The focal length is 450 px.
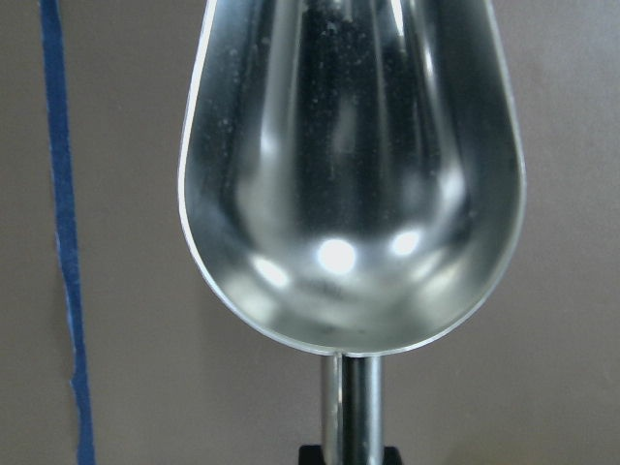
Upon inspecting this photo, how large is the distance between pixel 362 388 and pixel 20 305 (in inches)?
7.95

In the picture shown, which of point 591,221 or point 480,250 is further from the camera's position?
point 591,221

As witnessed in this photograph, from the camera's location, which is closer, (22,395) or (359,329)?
(359,329)

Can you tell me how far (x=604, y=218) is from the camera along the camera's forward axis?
0.257 meters

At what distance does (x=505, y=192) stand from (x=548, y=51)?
15.1 cm

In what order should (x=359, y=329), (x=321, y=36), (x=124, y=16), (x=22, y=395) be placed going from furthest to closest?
(x=22, y=395) → (x=124, y=16) → (x=321, y=36) → (x=359, y=329)

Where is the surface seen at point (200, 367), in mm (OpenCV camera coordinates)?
(-61, 76, 248)

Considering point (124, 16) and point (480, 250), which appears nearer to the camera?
point (480, 250)

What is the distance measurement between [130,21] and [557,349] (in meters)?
0.296

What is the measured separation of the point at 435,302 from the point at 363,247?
0.026m

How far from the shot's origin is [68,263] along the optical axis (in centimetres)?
23.2

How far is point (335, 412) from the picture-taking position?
11.6 cm

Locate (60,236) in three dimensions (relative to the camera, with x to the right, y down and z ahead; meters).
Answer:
(-0.128, 0.003, 0.229)

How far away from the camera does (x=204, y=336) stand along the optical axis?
24.5 cm

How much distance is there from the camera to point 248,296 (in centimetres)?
12.4

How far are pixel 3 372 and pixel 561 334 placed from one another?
31.5cm

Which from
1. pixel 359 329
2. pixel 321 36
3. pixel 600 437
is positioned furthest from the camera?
pixel 600 437

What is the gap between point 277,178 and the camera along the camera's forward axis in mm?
135

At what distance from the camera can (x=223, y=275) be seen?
0.124 meters

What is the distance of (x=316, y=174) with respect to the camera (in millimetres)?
136

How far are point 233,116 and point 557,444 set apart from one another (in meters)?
0.283

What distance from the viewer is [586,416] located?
278 mm

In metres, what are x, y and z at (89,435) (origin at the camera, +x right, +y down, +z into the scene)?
(-0.123, 0.114, 0.248)
